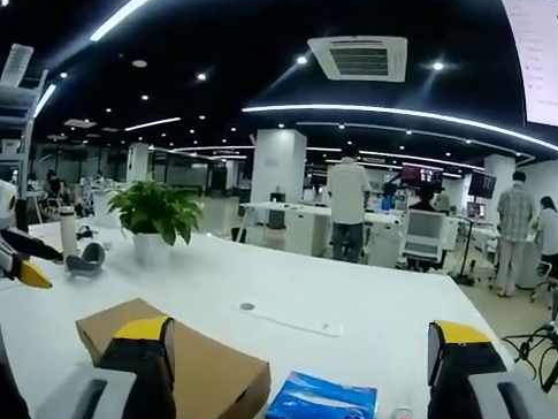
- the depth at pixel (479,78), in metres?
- 1.910 m
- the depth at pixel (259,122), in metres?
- 5.630 m
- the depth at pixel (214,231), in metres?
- 4.587 m
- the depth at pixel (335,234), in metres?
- 2.847 m
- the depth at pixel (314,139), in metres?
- 6.028 m
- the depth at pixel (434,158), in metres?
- 5.207 m
